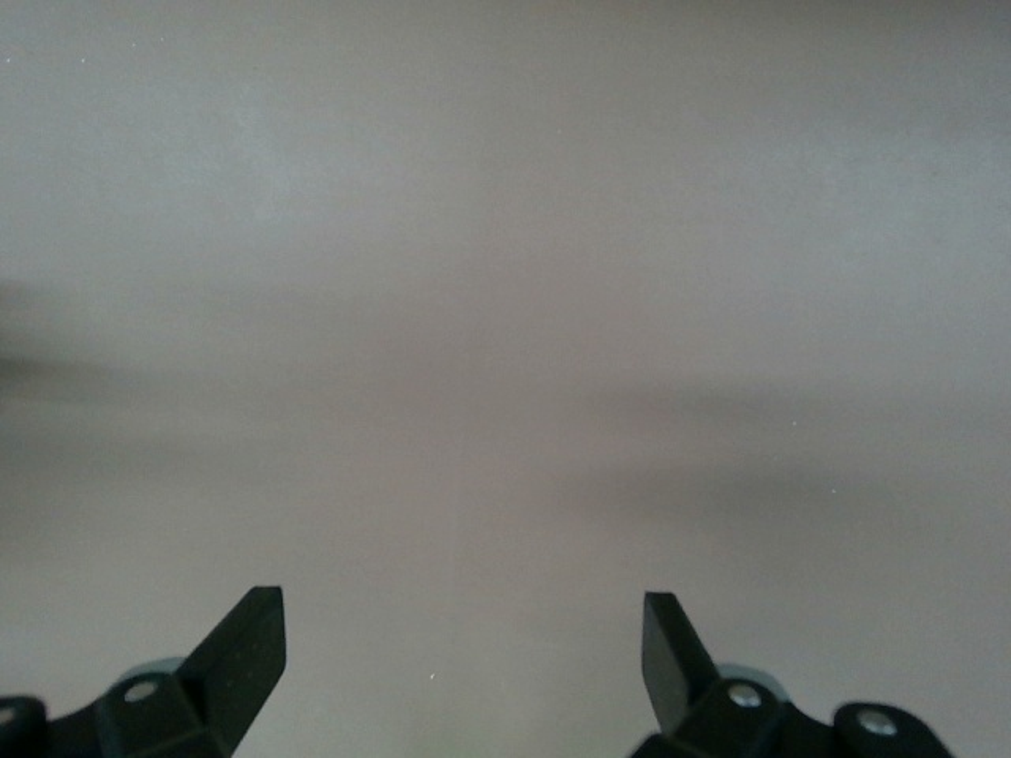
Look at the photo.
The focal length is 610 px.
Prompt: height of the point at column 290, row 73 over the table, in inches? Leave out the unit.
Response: 0.0

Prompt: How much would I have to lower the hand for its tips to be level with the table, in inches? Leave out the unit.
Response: 15.2

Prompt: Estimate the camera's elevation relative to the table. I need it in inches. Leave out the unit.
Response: 21.0

